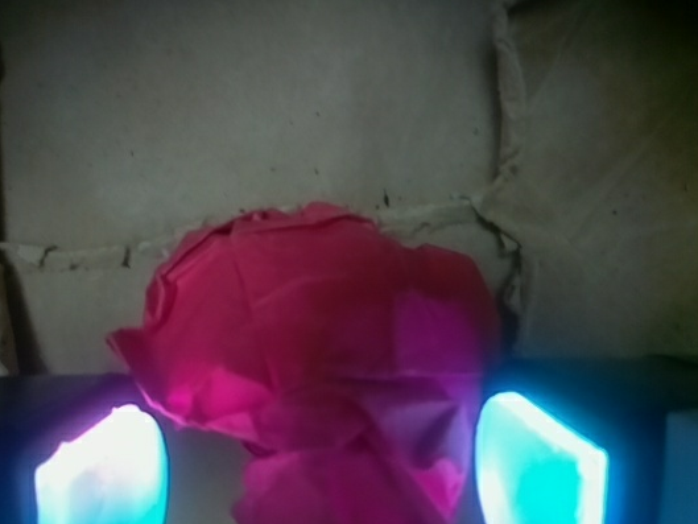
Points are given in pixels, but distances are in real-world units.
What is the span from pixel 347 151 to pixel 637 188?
6.0 cm

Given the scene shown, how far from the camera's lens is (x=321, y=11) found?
0.260 ft

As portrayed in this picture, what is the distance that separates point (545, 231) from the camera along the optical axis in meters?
0.090

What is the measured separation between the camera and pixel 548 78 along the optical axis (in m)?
0.084

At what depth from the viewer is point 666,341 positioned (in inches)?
3.86

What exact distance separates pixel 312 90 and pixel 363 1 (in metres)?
0.019

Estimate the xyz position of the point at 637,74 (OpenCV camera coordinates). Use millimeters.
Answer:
(57, -37, 85)

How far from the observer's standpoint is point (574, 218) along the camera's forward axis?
0.091 m

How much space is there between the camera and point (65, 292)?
0.083 metres

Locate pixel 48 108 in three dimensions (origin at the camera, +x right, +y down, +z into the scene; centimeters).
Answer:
(-5.8, -3.0, 7.6)

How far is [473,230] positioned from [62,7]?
0.301 feet

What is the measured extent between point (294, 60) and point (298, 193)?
25 millimetres

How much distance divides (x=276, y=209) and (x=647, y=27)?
0.267 ft

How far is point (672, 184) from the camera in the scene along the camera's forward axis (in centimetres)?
9.1

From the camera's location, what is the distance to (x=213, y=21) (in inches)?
3.07

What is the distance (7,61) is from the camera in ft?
0.241

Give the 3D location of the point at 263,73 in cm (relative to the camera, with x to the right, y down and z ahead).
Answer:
(-1.6, -3.6, 8.1)
